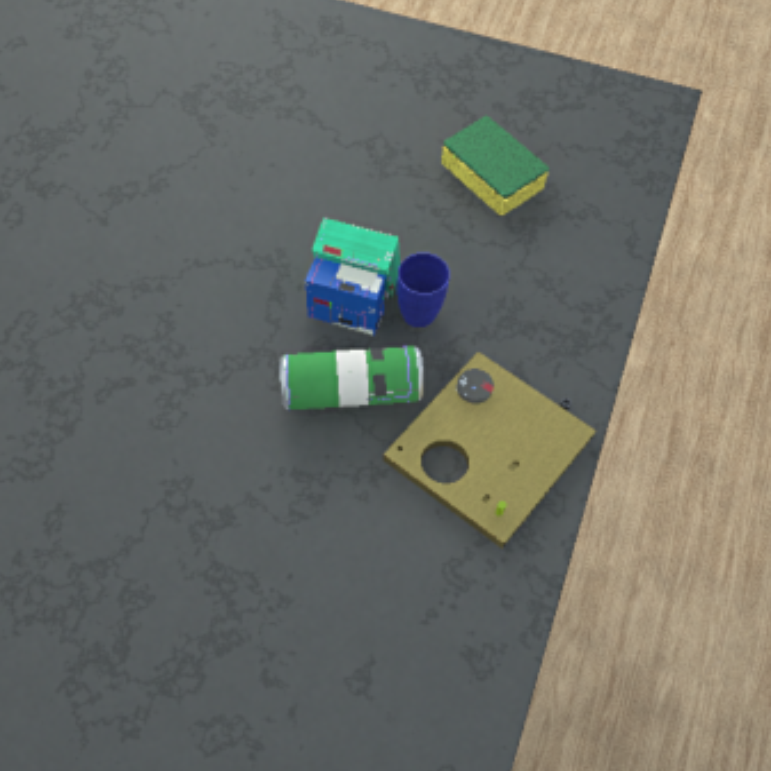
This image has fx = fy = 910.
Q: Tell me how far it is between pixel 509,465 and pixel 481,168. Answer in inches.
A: 13.8
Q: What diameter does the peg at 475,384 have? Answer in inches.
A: 1.4
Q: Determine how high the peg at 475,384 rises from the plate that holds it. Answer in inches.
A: 0.3
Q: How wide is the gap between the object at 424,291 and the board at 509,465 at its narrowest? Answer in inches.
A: 2.2
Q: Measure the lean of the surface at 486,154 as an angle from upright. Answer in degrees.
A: 90
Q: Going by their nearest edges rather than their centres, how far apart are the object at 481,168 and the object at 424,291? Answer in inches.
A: 5.4
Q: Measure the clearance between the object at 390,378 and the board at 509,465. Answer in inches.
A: 0.4
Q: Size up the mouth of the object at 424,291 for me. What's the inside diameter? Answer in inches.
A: 1.9
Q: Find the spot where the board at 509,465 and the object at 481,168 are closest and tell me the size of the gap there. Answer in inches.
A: 7.4
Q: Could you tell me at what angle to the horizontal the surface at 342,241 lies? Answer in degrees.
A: 17
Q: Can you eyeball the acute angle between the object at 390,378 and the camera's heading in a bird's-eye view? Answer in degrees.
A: 81
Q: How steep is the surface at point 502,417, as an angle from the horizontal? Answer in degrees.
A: 0
